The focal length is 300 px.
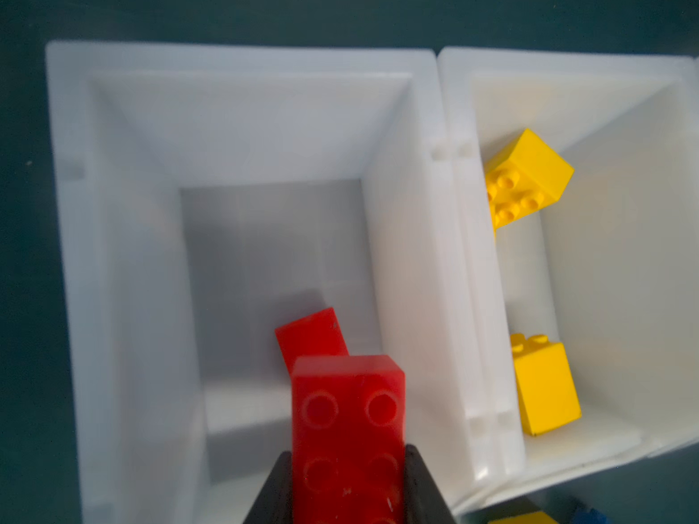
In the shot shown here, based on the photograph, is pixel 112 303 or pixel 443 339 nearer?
pixel 112 303

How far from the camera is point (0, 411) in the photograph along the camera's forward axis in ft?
0.441

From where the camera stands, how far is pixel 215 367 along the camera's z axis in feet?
0.503

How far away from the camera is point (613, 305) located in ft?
0.533

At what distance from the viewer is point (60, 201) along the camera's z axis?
0.082 metres

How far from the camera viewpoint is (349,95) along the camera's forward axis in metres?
0.113

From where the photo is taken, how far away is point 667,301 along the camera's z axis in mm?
141

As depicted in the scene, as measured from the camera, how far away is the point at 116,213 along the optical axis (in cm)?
9.2

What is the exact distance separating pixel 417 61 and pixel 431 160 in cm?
3.3

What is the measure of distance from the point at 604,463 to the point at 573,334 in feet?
0.212

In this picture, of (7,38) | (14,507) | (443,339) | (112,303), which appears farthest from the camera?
(7,38)

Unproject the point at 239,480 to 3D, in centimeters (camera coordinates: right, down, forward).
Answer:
(-5.7, 10.6, 14.8)

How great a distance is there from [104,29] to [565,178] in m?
0.256

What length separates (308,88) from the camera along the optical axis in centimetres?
10.7

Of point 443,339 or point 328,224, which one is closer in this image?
point 443,339

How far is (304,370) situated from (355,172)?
0.118 meters

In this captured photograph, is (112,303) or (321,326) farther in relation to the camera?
(321,326)

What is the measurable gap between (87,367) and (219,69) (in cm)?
8.9

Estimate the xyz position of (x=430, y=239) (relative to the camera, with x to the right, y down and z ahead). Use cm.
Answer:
(2.9, -0.7, 11.1)

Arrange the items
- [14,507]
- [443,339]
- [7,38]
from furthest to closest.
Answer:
[7,38]
[14,507]
[443,339]

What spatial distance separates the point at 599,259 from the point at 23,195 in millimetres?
303

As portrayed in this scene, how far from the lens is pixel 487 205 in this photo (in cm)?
11.2

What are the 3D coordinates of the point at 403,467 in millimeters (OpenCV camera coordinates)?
(14, 52, 78)
